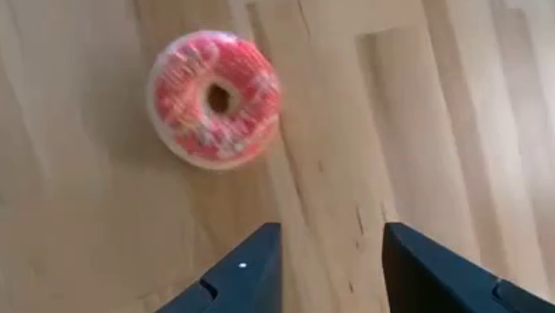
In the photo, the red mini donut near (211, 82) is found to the left of the gripper.
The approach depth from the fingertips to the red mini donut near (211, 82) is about 0.066 metres.
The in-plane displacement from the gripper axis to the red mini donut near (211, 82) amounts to 0.040 metres to the left and 0.026 metres up.
